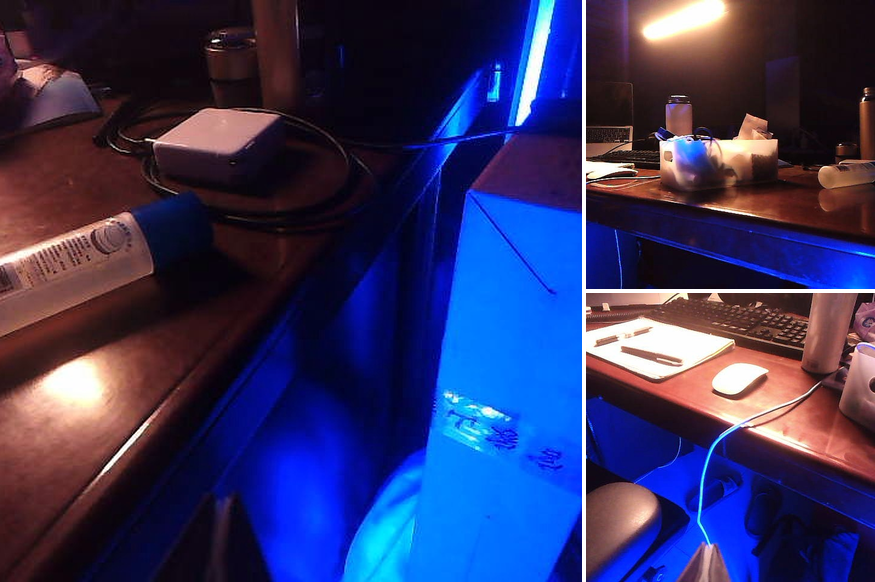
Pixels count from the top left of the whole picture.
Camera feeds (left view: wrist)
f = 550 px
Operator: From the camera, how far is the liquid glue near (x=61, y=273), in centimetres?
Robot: I'd say 28.9 cm.
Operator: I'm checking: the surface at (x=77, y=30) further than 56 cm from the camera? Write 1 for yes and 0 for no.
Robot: 1
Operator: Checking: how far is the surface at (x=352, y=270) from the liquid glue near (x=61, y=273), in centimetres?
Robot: Roughly 18.7 cm in a straight line.
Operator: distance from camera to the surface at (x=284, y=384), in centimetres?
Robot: About 32.0 cm.
